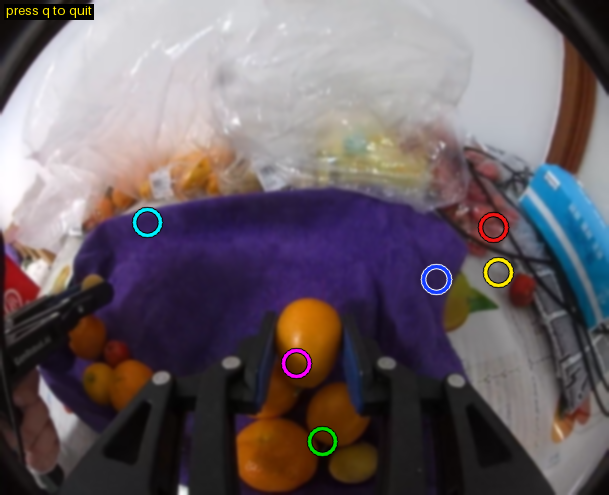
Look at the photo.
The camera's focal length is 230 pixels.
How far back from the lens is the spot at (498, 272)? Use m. 0.151
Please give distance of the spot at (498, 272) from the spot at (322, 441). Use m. 0.181
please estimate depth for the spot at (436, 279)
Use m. 0.145
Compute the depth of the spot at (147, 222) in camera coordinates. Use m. 0.201
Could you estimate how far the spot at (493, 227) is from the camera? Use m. 0.151
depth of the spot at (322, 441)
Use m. 0.084
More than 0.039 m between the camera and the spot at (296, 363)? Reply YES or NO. YES
